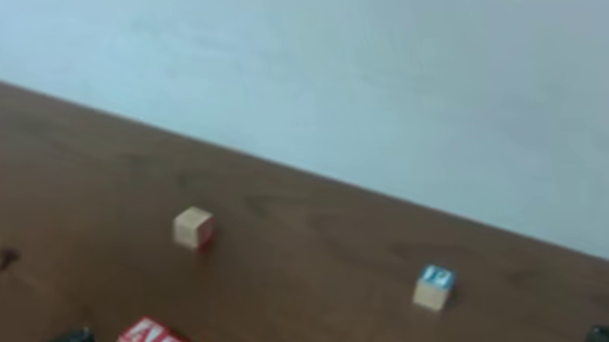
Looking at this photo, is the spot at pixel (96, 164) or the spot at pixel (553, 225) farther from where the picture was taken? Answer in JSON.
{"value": "spot at pixel (96, 164)"}
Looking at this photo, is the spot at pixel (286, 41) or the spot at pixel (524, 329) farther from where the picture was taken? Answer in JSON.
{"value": "spot at pixel (286, 41)"}
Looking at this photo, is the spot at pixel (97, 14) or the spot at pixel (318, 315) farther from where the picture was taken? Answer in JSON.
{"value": "spot at pixel (97, 14)"}
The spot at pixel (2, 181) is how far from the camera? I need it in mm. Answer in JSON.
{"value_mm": 656}
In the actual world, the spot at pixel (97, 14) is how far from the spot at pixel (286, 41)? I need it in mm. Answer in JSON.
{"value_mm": 355}
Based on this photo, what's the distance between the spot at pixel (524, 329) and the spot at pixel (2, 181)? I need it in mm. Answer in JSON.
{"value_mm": 652}
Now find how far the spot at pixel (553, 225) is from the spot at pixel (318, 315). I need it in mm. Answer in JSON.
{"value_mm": 342}
